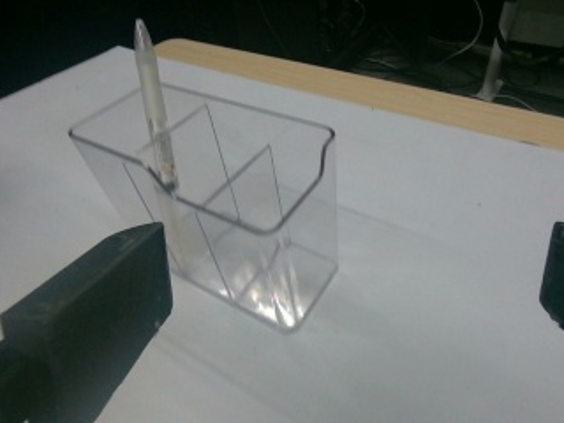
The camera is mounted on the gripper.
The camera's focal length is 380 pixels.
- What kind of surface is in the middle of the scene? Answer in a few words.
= A white tabletop
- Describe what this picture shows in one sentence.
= A clear plastic organizer with dividers holds a single pen on a white surface, with dark gripper fingers at the left and right edges.
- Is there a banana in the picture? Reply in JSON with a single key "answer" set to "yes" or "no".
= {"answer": "no"}
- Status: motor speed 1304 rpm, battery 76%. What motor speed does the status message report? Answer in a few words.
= 1304 rpm
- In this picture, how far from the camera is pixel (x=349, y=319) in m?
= 0.221
